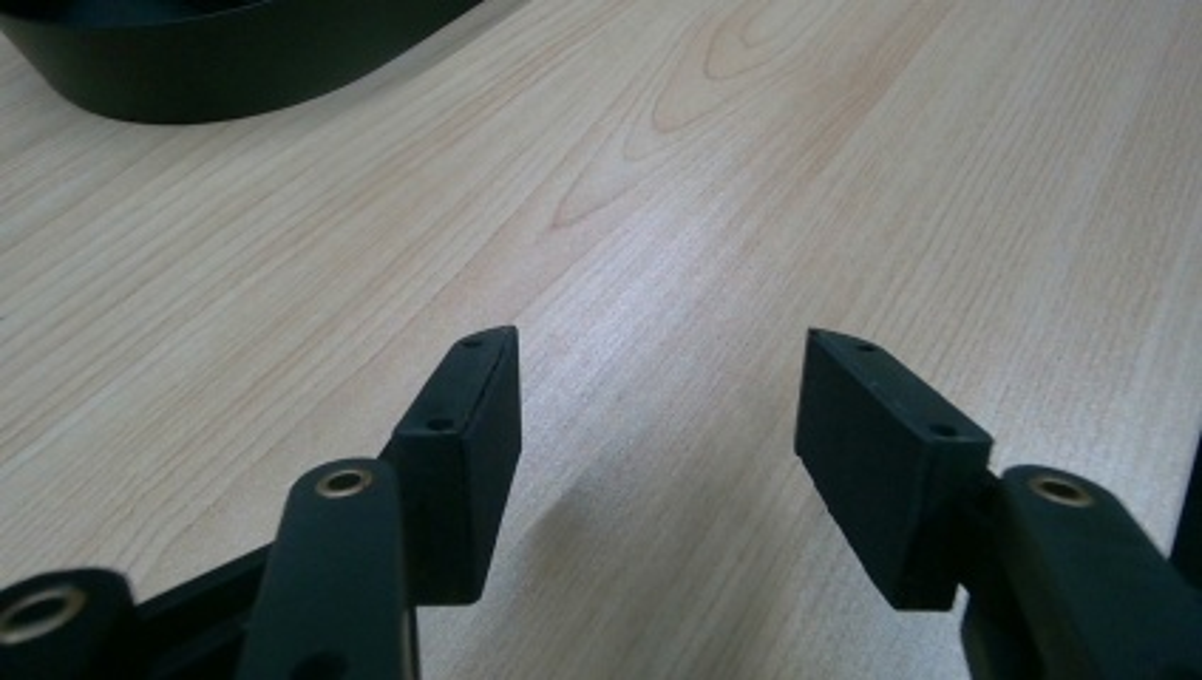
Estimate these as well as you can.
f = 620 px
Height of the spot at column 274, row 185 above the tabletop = 0 mm
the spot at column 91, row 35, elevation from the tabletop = 28 mm
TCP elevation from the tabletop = 17 mm
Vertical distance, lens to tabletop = 115 mm
